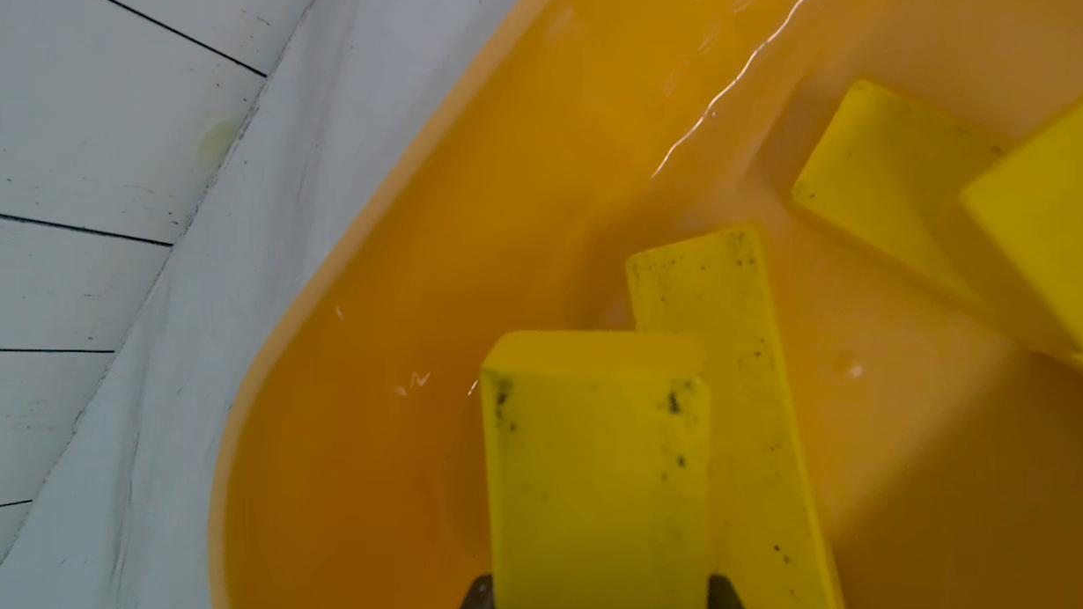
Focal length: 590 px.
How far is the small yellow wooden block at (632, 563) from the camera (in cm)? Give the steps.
Physical size ≈ 2.8 cm
Edge pixels: (493, 563), (710, 563)
Size in the image = 710 − 493 = 217 px
Distance = focal length × physical size / size in the image = 590 × 2.8 / 217 = 7.6 cm
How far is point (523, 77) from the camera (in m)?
0.109
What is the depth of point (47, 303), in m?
0.221
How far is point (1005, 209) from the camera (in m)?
0.093
